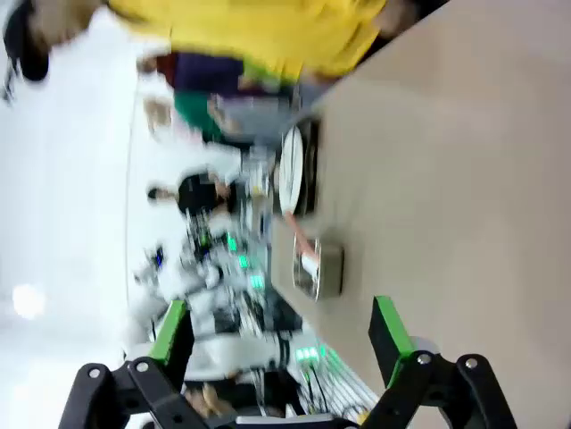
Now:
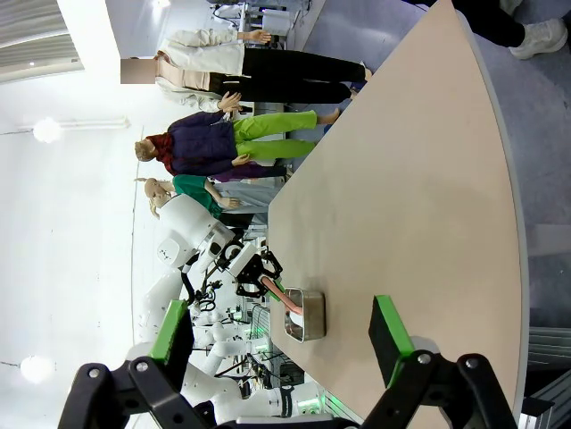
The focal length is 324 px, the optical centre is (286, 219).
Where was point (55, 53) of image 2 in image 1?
out of view
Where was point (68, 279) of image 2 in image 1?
[63, 206]
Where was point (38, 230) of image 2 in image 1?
[34, 157]
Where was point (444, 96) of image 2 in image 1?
[541, 53]
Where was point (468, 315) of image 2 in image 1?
[537, 320]
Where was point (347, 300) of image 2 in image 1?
[374, 263]
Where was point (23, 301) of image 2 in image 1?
[17, 231]
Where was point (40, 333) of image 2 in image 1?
[34, 263]
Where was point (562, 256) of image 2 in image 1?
out of view
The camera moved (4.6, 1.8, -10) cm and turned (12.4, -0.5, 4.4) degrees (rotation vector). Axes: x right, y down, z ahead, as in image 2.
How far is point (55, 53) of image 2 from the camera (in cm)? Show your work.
In image 1: out of view, so can't triangulate
Depth by eye ≈ 314.0 cm
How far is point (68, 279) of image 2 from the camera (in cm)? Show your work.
In image 1: (63, 206)
Lens distortion: too large to triangulate
Depth by eye ≈ 412.0 cm
